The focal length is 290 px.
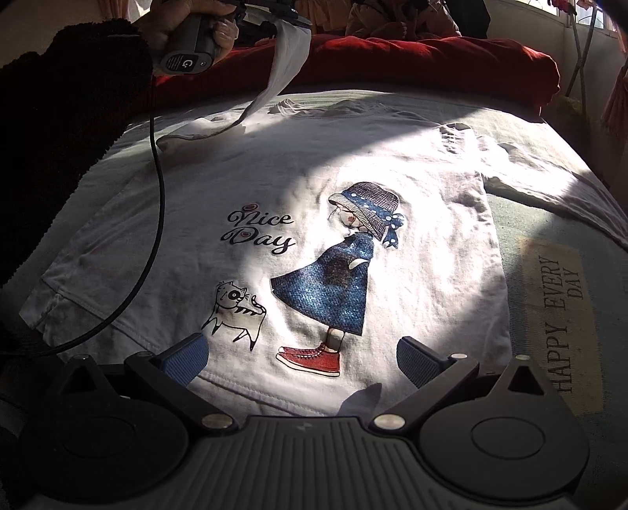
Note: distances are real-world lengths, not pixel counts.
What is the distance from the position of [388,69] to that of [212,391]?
72.7 cm

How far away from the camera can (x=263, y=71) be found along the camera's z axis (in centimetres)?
64.2

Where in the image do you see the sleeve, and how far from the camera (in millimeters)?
(285, 59), 266 millimeters

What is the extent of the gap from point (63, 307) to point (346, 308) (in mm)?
271

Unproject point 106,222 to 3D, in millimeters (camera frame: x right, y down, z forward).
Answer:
(-250, -61, 304)

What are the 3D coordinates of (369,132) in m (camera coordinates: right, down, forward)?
(0.088, -0.188, 0.360)

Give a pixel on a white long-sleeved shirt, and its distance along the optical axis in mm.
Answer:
(431, 274), 197 mm

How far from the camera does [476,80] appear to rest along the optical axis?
50.9cm

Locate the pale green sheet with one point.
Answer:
(561, 313)

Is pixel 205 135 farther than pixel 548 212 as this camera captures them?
Yes

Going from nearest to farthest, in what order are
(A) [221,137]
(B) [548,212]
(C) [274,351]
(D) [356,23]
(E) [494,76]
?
(C) [274,351] → (B) [548,212] → (A) [221,137] → (E) [494,76] → (D) [356,23]

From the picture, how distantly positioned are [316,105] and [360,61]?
242 millimetres

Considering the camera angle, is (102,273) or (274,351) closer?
(274,351)

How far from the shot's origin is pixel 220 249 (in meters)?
0.235

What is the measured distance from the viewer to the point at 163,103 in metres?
0.765

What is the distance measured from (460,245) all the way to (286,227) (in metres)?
0.144

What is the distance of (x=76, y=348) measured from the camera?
0.187m

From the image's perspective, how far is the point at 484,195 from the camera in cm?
24.1

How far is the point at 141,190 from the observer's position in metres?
0.339

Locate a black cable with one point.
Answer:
(161, 196)

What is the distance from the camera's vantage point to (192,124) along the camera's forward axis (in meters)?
0.504
